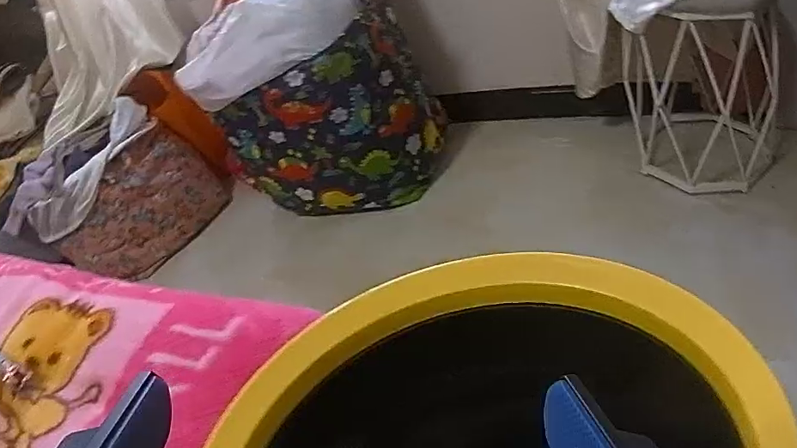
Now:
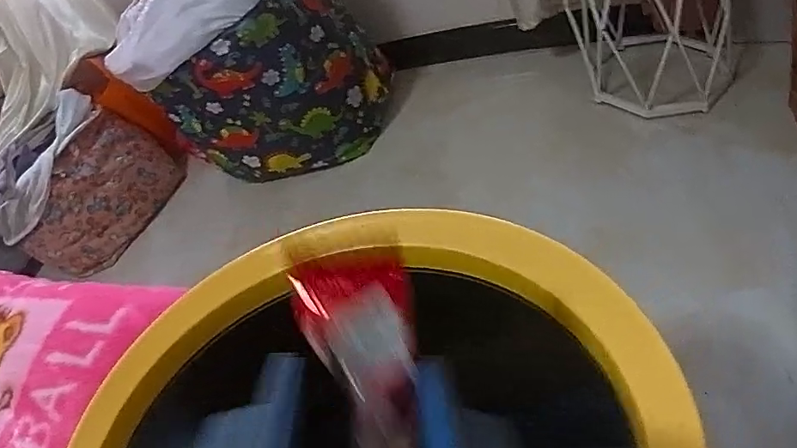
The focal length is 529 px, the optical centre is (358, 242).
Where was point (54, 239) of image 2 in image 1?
[94, 243]
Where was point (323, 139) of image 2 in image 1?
[378, 181]
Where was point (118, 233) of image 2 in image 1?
[158, 247]
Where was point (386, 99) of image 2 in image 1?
[441, 149]
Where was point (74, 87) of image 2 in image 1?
[131, 96]
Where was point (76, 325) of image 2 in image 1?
[183, 329]
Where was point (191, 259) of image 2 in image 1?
[232, 282]
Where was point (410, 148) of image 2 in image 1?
[462, 200]
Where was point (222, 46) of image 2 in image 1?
[296, 78]
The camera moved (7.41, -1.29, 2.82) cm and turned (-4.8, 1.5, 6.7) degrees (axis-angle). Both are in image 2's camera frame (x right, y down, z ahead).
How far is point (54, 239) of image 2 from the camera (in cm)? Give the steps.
Match in image 1: (94, 243)
Lens distortion: too large to triangulate
Depth ≈ 130.5 cm
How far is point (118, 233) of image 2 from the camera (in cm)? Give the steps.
Match in image 1: (158, 247)
Lens distortion: too large to triangulate
Depth ≈ 141.4 cm
